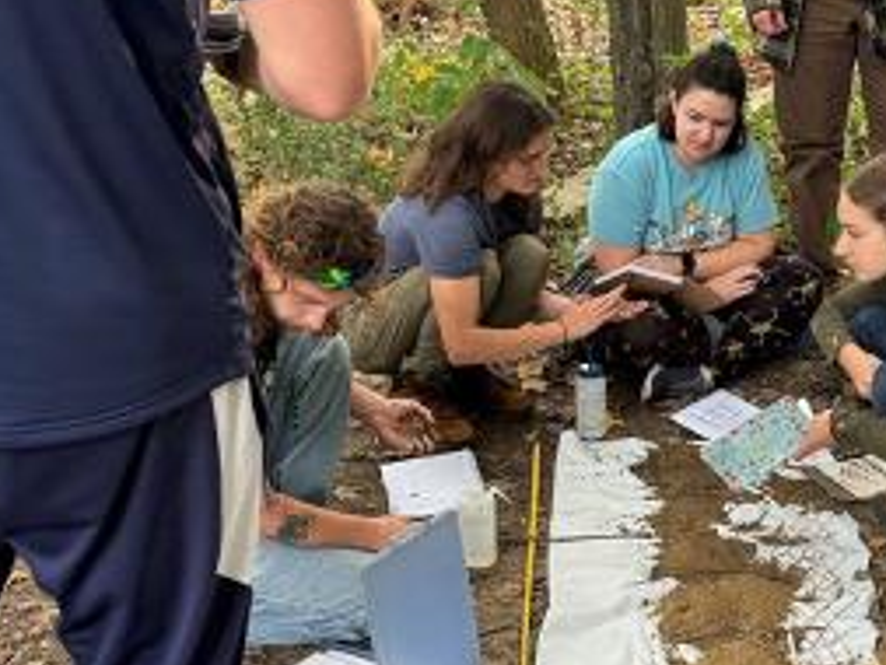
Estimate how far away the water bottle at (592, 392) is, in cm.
400.4
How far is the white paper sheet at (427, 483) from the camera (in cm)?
370.2
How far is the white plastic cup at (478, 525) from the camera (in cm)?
345.4
